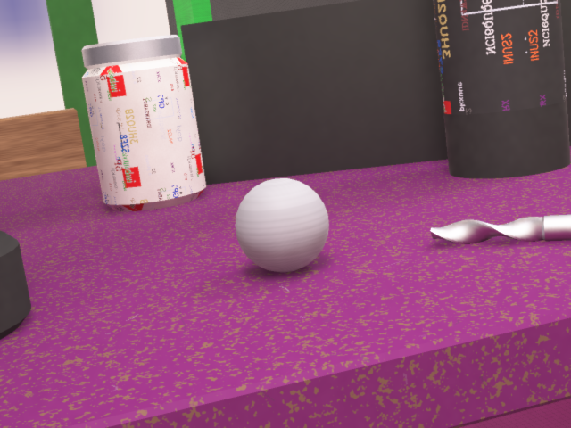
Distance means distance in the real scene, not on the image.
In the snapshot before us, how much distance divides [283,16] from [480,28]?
0.165 m

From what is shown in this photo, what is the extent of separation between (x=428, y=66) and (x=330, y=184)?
11.5cm

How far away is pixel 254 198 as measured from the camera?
34.7 centimetres

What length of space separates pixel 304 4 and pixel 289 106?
420.9 centimetres

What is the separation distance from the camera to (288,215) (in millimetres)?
339

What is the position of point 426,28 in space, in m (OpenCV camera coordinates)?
(0.099, -0.131, 0.596)

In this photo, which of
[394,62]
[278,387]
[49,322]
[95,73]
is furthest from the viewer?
[394,62]

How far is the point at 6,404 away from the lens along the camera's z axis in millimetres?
252

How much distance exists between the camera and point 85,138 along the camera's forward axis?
3381mm

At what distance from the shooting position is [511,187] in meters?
0.478

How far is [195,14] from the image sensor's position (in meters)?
2.319

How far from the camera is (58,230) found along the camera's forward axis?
0.532 metres

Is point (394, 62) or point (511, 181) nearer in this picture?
point (511, 181)

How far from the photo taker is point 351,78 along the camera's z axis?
0.611 m

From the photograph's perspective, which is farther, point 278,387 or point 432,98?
point 432,98

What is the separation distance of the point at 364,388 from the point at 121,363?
8.0 cm

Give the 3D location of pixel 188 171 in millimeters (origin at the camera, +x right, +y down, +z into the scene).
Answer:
(-65, -28, 567)

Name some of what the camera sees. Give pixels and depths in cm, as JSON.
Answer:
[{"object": "ball", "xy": [282, 225], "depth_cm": 33.9}]
